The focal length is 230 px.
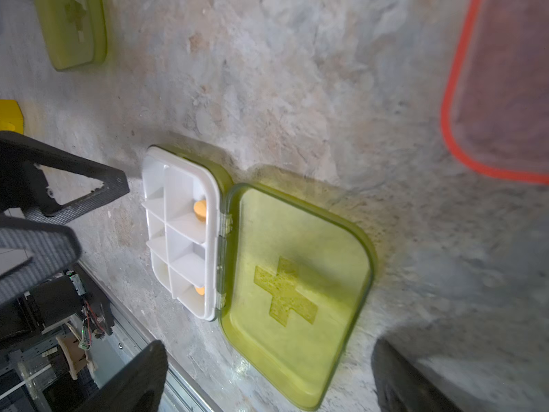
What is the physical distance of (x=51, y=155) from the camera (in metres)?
0.142

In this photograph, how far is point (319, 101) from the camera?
0.085 metres

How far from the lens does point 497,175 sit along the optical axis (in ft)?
0.207

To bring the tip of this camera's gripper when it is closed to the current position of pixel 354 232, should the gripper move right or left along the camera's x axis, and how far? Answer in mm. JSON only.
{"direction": "right", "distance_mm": 34}

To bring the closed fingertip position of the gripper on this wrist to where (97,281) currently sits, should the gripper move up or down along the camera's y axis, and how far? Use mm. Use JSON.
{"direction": "down", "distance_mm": 52}

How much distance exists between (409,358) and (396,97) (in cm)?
8.7

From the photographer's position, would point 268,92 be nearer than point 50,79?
Yes

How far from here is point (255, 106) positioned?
4.00 inches

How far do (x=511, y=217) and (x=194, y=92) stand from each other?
13.2 centimetres

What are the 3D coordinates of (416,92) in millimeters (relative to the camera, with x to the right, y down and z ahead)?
(40, -30, 69)

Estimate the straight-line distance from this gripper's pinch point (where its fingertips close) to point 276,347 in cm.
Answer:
4.5

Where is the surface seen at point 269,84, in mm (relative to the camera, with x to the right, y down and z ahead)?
(-2, -45, 95)

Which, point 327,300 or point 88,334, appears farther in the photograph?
point 88,334

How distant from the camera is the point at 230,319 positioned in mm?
149

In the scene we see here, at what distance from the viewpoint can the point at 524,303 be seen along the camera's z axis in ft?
0.217

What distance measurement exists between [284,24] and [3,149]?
17.8 cm

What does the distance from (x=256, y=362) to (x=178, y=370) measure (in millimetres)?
147

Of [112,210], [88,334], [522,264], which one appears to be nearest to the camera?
[522,264]

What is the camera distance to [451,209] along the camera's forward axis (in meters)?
0.071

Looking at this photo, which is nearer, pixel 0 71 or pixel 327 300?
pixel 327 300

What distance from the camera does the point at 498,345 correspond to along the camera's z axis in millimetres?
72

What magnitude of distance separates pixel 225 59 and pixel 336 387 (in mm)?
154

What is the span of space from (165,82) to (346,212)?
120mm

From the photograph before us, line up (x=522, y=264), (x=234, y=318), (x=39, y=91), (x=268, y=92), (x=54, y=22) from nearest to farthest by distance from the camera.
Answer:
1. (x=522, y=264)
2. (x=268, y=92)
3. (x=234, y=318)
4. (x=54, y=22)
5. (x=39, y=91)

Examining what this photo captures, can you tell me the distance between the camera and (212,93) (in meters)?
0.113

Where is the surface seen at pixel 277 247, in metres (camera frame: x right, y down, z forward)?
(0.001, 0.019, 0.112)

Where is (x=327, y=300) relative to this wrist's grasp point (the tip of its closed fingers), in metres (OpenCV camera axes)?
(0.027, -0.016, 0.010)
